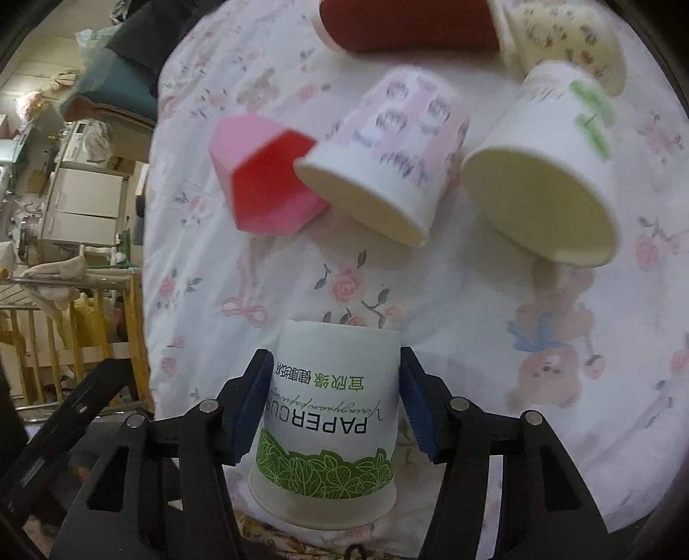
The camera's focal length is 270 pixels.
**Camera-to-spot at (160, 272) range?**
241 millimetres

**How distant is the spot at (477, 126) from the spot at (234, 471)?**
311 millimetres

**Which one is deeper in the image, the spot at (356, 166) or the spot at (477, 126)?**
the spot at (477, 126)

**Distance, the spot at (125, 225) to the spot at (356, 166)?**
2497 millimetres

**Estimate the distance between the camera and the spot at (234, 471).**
179 millimetres

